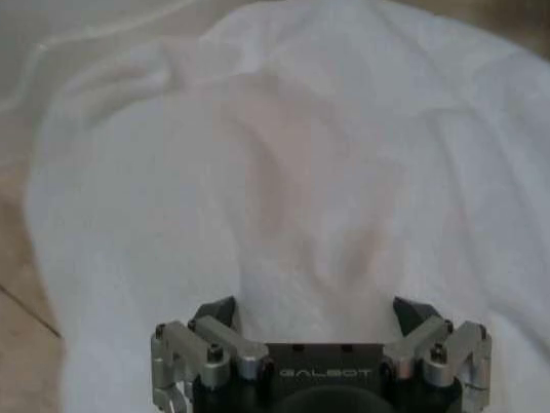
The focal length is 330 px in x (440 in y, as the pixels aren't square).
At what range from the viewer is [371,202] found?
28.9 cm

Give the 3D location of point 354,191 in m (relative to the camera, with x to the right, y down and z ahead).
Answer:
(0.073, -0.010, 0.298)

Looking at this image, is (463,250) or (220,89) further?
(220,89)

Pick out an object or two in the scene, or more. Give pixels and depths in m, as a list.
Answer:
- towel (305, 150): 0.337 m

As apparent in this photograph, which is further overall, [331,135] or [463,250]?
[331,135]

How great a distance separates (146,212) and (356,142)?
8.54 inches

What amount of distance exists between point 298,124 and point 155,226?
6.46 inches

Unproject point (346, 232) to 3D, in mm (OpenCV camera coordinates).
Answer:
(60, 16, 274)

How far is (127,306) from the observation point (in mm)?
297

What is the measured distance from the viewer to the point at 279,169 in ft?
1.066

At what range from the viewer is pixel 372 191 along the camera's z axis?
0.969ft

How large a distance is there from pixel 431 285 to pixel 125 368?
24.2cm

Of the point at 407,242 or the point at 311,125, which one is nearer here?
the point at 407,242

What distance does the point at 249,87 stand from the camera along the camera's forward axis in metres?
0.401

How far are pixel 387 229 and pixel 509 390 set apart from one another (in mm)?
117

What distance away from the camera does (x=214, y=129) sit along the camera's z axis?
1.183ft

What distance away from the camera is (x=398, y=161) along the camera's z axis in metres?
0.311

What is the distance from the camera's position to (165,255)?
1.020ft
